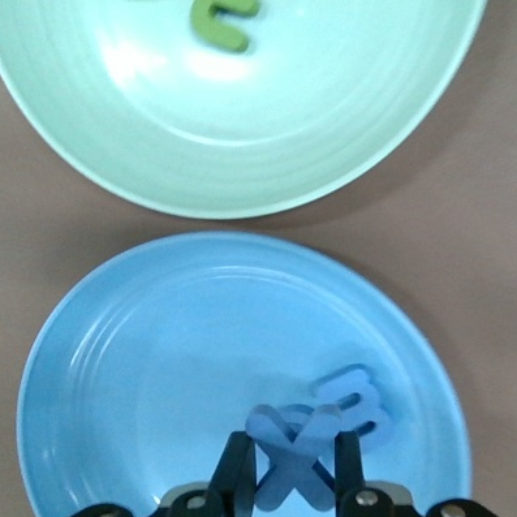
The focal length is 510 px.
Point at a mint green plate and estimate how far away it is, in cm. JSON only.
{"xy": [189, 128], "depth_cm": 22.7}
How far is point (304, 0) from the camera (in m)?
0.21
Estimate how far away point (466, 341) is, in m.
0.22
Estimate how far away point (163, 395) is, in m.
0.25
